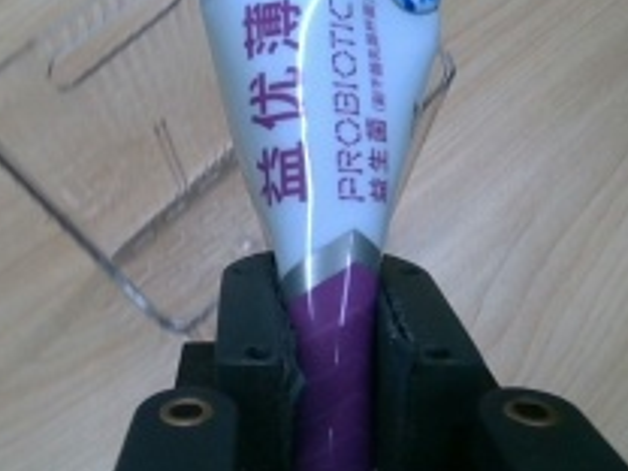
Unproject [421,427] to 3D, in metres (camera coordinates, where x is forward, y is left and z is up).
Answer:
(0.079, -0.013, -0.023)

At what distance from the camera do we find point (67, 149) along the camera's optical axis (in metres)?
0.21

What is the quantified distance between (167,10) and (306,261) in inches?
5.79

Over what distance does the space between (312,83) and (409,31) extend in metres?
0.02

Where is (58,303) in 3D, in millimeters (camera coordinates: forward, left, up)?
(267, 108, -29)

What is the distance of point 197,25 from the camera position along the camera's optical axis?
0.738 feet

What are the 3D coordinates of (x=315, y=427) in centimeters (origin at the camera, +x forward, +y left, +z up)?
(8.8, 0.0, -2.6)

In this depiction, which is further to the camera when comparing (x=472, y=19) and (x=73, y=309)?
(x=472, y=19)

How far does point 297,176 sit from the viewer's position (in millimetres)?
92

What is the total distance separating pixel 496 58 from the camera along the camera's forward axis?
0.32 meters

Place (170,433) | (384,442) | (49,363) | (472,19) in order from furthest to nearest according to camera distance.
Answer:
(472,19) > (49,363) > (384,442) > (170,433)

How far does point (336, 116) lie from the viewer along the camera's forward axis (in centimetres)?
9.3

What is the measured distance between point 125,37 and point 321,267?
0.463 feet

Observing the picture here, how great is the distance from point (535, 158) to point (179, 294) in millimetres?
166

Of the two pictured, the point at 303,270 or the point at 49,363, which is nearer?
the point at 303,270

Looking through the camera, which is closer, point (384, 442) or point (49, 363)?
point (384, 442)

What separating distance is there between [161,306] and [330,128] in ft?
0.63

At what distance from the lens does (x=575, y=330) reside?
0.27 meters

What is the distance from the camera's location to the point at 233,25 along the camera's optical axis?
0.308 ft

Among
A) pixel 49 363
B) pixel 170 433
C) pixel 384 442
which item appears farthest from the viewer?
pixel 49 363

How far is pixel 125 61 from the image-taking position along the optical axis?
0.21 m

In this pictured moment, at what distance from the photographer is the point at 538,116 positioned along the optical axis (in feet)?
1.01

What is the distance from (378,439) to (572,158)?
0.24m
